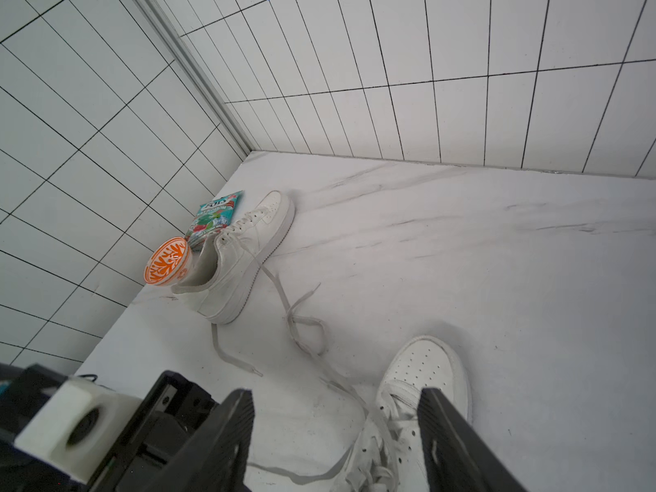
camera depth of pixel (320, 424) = 35.9 cm.
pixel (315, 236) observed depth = 54.7 cm.
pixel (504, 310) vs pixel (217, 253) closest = Pixel (504, 310).
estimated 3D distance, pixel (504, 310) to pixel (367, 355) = 18.3 cm.
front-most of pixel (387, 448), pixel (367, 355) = Pixel (387, 448).
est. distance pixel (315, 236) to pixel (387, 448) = 36.4 cm.
